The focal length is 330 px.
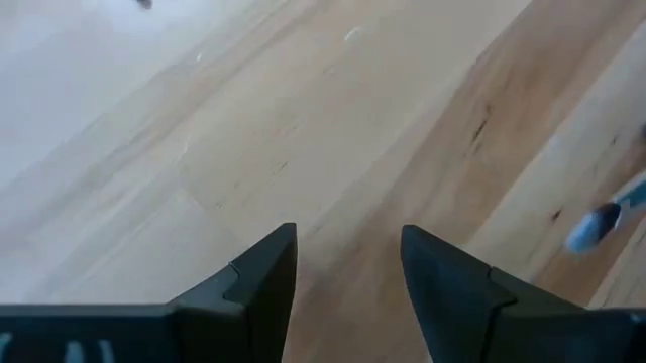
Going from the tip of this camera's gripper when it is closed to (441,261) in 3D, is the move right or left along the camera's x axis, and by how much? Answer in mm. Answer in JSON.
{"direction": "right", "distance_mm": 18}

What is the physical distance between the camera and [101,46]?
13.2 centimetres

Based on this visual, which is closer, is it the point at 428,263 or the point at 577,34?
the point at 428,263

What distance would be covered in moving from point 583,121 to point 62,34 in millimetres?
218

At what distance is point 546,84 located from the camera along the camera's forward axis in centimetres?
13.9

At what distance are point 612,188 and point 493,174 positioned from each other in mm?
48

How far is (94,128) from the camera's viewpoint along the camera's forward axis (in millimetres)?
122

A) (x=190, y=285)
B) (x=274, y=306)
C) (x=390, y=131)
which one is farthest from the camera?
(x=390, y=131)

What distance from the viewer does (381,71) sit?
0.14 metres

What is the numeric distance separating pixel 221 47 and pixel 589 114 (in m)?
0.16

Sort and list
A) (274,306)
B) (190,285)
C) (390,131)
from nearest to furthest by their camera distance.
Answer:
(274,306) < (190,285) < (390,131)

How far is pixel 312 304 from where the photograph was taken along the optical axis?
0.11m

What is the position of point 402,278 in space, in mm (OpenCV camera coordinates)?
(26, 32, 113)

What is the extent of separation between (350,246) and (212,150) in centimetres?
6.2

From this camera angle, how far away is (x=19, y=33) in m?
0.13

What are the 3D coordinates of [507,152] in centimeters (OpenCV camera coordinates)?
(7.2, -1.3, 12.9)

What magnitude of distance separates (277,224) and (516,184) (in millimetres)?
92

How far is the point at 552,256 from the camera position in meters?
0.12

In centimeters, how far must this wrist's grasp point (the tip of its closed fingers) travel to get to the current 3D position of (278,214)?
2.9

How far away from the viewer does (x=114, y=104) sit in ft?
0.41

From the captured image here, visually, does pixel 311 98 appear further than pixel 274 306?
Yes

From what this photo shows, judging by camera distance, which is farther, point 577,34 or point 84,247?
point 577,34

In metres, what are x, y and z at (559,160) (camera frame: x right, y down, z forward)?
(0.093, -0.010, 0.129)

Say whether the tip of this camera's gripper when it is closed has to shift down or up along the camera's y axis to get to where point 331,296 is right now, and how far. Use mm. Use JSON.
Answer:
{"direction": "down", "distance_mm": 19}

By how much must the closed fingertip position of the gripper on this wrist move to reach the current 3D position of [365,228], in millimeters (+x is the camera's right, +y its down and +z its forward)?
(4, -4, 7)

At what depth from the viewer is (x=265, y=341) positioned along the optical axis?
69 millimetres

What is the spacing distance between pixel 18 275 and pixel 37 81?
0.242ft
